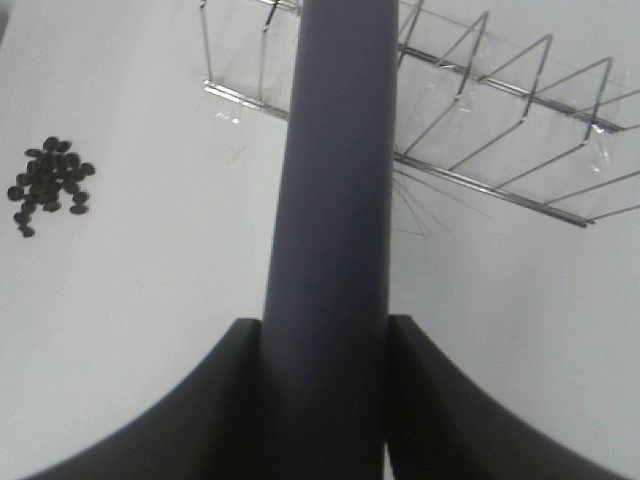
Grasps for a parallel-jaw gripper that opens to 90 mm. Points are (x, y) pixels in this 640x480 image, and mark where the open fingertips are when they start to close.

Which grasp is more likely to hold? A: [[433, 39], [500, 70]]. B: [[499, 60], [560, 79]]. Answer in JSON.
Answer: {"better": "B", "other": "misses"}

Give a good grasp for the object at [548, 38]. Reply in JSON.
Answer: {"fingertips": [[509, 72], [543, 90]]}

